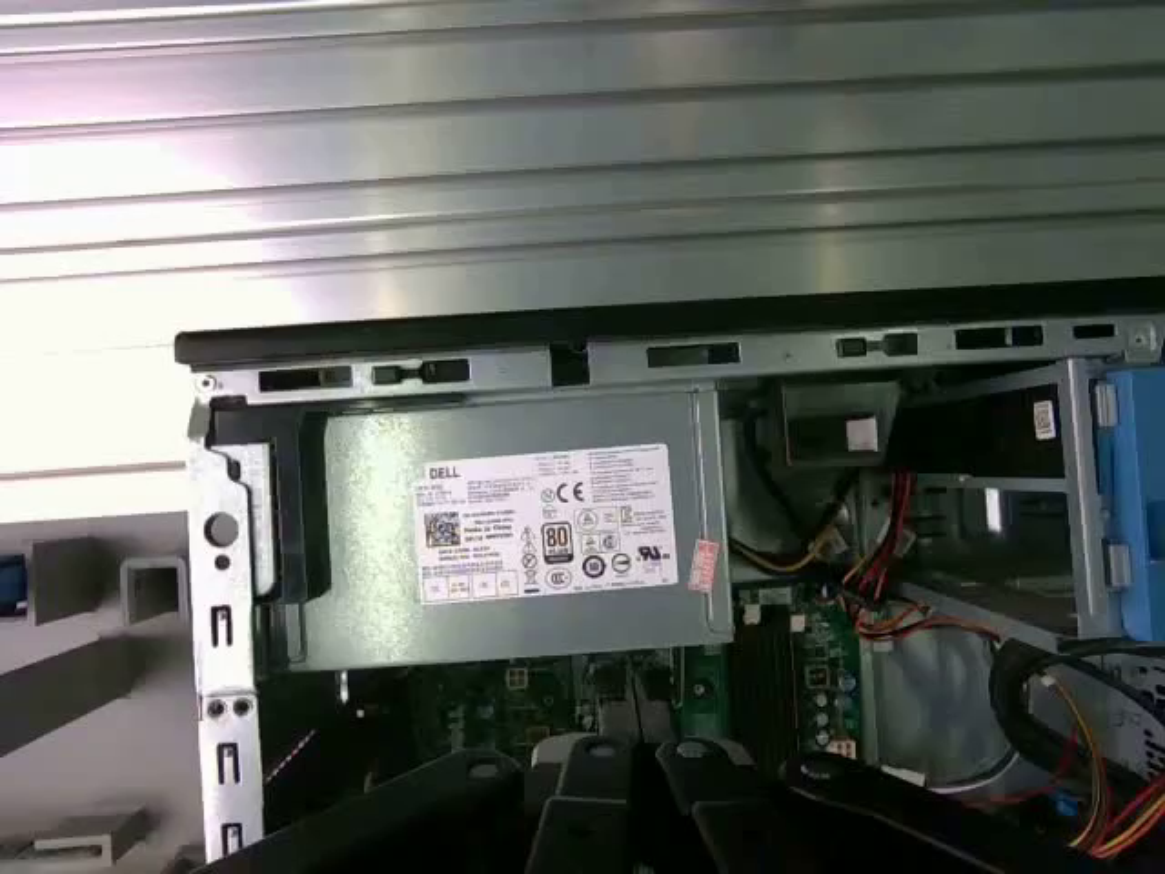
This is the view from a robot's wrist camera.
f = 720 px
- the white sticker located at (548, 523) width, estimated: 0.04 m
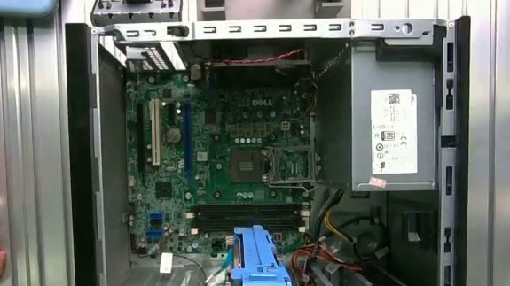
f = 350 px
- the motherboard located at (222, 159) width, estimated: 0.25 m
